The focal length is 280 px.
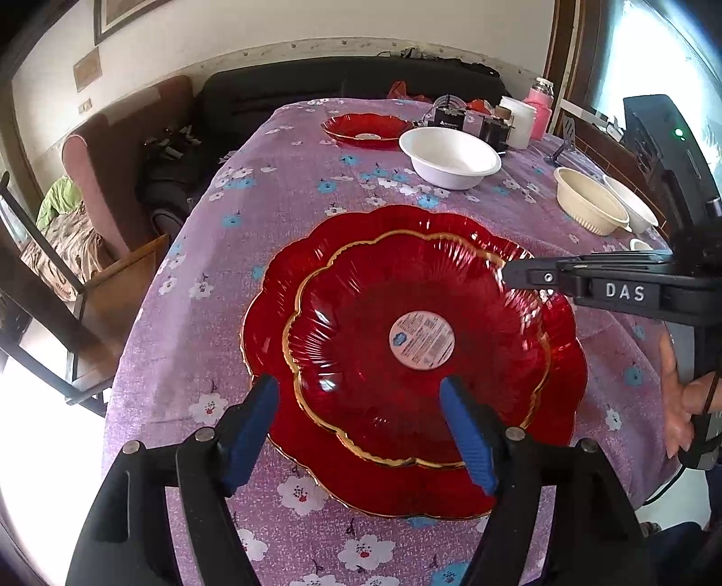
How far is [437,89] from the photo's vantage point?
49.21 inches

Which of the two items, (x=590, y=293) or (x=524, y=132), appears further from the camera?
(x=524, y=132)

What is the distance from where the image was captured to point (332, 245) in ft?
0.682

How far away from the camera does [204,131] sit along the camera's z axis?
50.74 inches

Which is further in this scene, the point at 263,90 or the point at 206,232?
the point at 263,90

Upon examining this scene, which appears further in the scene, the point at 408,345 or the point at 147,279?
the point at 147,279

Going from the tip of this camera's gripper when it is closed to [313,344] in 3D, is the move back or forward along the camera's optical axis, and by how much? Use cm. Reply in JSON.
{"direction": "forward", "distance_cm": 5.0}

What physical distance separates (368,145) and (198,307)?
37.9 cm

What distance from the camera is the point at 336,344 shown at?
18.9cm

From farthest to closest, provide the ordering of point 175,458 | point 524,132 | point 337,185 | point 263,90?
point 263,90 > point 524,132 > point 337,185 > point 175,458

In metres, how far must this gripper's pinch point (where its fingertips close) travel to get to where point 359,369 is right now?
0.052

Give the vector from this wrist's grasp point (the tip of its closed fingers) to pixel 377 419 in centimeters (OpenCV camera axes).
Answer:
(1.0, 3.5, 2.8)

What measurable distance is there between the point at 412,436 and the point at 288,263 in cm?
14.0

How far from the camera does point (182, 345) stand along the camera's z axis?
188 mm

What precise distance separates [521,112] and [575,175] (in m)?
0.212

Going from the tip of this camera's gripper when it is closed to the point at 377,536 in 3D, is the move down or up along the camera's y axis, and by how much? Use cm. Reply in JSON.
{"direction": "down", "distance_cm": 9.9}

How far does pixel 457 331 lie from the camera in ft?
0.660

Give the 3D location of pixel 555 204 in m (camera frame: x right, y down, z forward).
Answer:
(0.326, -0.165, 0.358)

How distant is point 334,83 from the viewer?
1.238 metres

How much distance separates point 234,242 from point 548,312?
29.1cm

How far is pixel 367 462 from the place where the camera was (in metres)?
0.122

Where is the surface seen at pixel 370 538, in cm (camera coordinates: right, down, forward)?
(0.6, 13.5, 11.7)

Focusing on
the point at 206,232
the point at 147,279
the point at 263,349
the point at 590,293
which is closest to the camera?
the point at 590,293

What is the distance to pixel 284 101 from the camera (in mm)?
1277

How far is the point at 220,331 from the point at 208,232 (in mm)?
138

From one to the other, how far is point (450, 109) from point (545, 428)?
0.600 m

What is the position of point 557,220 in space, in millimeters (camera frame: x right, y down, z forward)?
(300, -127, 330)
